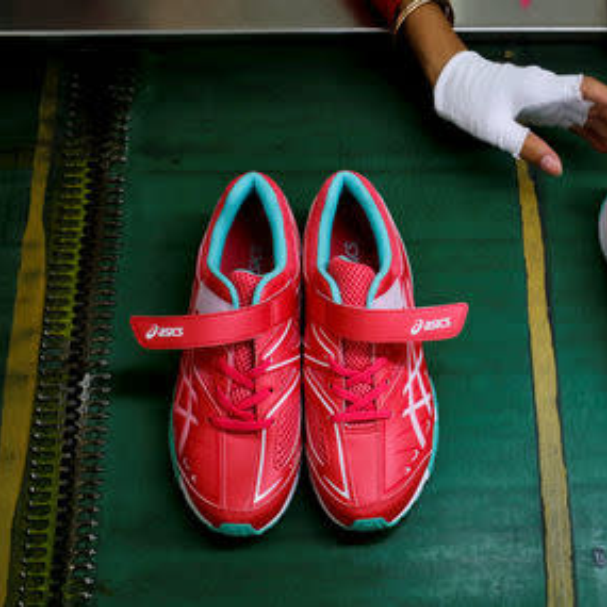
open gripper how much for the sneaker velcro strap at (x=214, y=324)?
Approx. 21 mm
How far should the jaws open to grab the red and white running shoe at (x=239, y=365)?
Approx. 113 mm
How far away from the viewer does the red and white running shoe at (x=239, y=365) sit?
Approx. 732 mm
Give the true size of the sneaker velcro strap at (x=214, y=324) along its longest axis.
Approx. 113 mm
